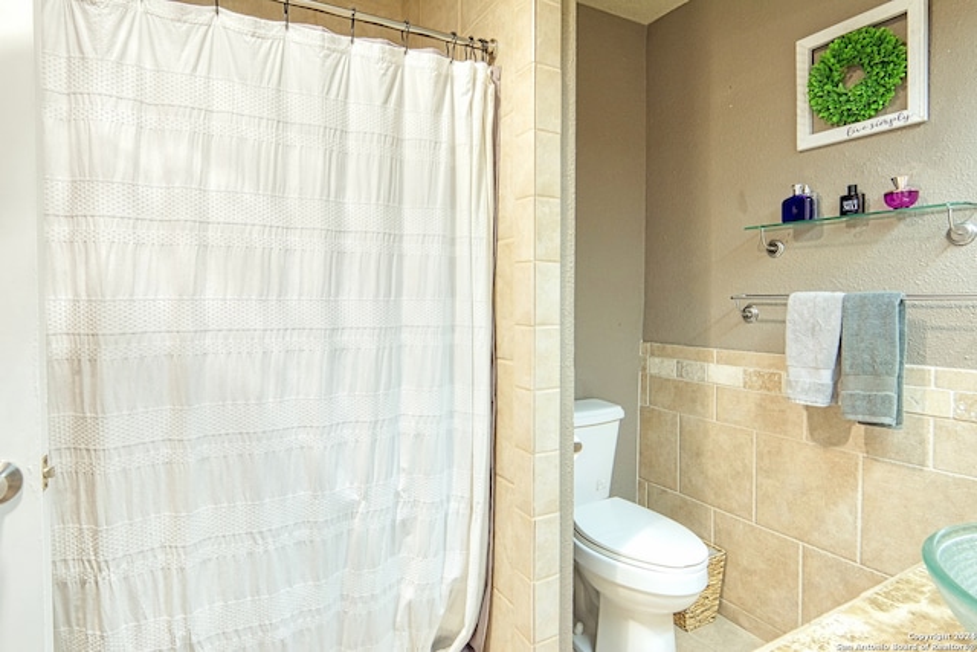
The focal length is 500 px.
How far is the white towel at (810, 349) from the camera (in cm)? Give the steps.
Endpoints: (816, 291), (808, 406)
Real size ≈ 35.7 cm
Size in pixels = √((816 − 808)² + (406 − 291)²) = 115 px
Depth = focal length × real size ÷ size in pixels = 500 × 35.7 ÷ 115 = 155.2 cm
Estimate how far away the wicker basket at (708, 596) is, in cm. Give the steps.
Endpoints: (723, 549), (687, 632)
Real size ≈ 34.8 cm
Size in pixels = √((723 − 687)² + (632 − 549)²) = 90 px
Depth = focal length × real size ÷ size in pixels = 500 × 34.8 ÷ 90 = 193.3 cm
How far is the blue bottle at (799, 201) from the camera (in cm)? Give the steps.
Endpoints: (799, 183), (799, 222)
Real size ≈ 12.8 cm
Size in pixels = 222 − 183 = 39 px
Depth = focal length × real size ÷ size in pixels = 500 × 12.8 ÷ 39 = 164.1 cm
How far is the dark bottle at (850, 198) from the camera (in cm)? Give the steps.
Endpoints: (852, 183), (852, 215)
Real size ≈ 9.7 cm
Size in pixels = 215 − 183 = 32 px
Depth = focal length × real size ÷ size in pixels = 500 × 9.7 ÷ 32 = 151.6 cm
